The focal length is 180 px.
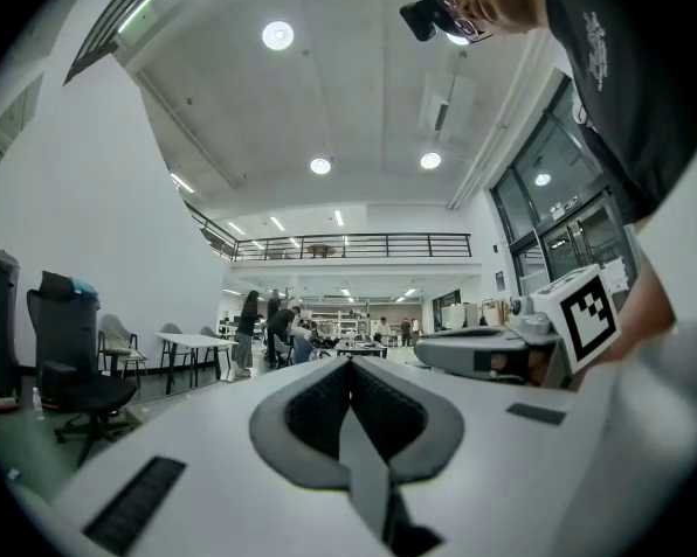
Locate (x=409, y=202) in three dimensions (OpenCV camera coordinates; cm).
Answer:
(191.7, -235.1, 506.4)

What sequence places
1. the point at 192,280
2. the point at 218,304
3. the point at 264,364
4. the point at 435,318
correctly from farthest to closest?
the point at 435,318 > the point at 264,364 > the point at 218,304 > the point at 192,280

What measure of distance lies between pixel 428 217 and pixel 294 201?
4347 mm

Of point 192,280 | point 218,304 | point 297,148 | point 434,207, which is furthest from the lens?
point 434,207

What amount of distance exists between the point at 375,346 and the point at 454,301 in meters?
5.503

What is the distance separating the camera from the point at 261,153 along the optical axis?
4356 mm

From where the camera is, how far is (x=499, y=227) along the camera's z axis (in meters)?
3.497

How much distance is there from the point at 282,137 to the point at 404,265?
4907 millimetres

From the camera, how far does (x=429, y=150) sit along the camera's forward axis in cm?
407.8

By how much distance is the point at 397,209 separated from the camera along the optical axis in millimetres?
5262

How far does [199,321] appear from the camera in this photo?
2487 millimetres

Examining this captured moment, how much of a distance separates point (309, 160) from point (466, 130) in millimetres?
4516

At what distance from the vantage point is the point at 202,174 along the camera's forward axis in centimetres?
457.9

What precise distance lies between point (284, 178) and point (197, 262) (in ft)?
14.464

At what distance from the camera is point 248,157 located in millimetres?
4406

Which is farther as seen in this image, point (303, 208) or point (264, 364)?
point (303, 208)

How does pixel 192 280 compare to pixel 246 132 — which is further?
pixel 246 132

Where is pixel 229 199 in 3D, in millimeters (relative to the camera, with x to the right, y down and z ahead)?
(-4530, -3031, 5592)

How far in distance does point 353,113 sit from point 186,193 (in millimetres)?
6801

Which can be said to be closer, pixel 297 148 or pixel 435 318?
pixel 297 148

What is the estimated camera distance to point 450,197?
4.957 m

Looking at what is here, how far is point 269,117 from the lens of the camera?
10.820 feet

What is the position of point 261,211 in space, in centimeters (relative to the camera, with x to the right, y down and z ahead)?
(-303.0, -232.0, 551.5)
